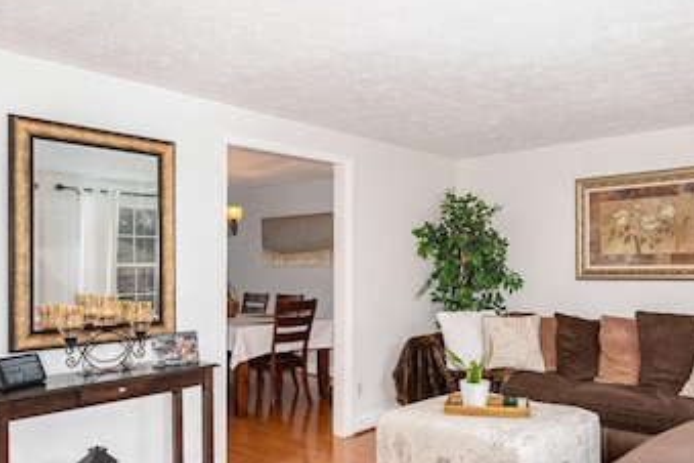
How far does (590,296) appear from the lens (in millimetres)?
4747

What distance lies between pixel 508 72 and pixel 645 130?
1.93 m

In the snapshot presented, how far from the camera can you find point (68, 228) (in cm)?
316

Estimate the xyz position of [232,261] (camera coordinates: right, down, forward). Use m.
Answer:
(-1.61, 0.44, 8.82)

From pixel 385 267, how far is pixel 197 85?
7.20 feet

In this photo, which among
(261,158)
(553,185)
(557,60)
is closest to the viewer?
(557,60)

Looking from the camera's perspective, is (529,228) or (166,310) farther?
(529,228)

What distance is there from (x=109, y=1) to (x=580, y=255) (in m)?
3.89

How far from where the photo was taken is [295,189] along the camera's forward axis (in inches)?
305

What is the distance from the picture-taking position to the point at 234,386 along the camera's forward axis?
17.8 ft

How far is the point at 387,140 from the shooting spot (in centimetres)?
488

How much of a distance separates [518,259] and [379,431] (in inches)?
97.0

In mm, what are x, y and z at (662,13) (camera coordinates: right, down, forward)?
(1292, -889, 2314)

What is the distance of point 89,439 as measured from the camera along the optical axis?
325 cm

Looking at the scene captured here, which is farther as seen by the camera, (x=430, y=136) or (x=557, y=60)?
(x=430, y=136)

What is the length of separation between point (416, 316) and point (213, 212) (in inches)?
87.8

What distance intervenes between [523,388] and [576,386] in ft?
1.26

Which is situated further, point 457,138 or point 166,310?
point 457,138

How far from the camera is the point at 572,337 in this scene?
14.4 ft

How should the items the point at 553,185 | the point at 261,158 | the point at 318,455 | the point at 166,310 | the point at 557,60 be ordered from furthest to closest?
the point at 261,158, the point at 553,185, the point at 318,455, the point at 166,310, the point at 557,60

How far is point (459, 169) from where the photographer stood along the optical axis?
5.75 metres

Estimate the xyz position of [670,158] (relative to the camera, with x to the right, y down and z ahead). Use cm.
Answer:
(250, -56, 433)

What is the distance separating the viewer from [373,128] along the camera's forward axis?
4.44m
